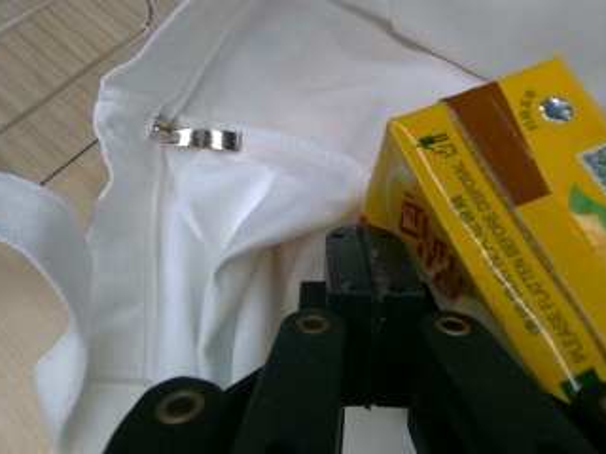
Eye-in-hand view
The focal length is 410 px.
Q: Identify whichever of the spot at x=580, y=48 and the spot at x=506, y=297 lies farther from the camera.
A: the spot at x=580, y=48
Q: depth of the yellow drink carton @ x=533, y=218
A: 8.7 cm
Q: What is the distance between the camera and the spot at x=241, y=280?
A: 13.8 cm
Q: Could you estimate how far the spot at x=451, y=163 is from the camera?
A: 9.3 cm
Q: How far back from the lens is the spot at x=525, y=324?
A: 8.2 cm
